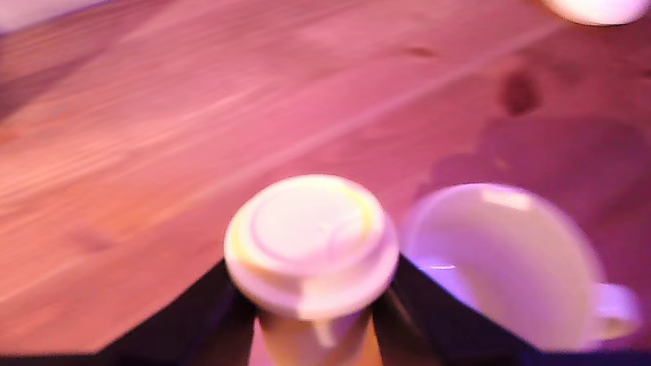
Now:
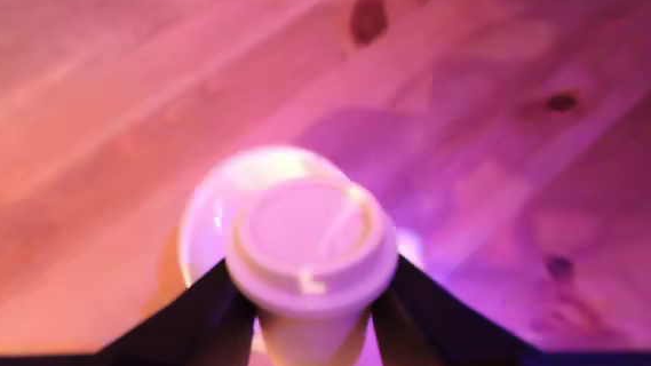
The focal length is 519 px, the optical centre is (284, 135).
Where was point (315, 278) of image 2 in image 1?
moved
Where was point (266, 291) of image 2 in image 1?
moved
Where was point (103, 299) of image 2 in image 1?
hidden
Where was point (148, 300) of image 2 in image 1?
out of view
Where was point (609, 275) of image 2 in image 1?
out of view
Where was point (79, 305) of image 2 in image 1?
out of view
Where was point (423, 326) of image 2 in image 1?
on the gripper
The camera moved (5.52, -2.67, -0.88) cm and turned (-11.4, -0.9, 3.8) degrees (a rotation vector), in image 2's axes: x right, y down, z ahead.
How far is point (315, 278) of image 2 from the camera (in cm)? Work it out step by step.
Match in image 1: it moved, so can't triangulate
Depth by eye ≈ 8.9 cm
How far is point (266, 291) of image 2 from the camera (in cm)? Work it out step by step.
Match in image 1: it moved, so can't triangulate
Depth by eye ≈ 9.1 cm
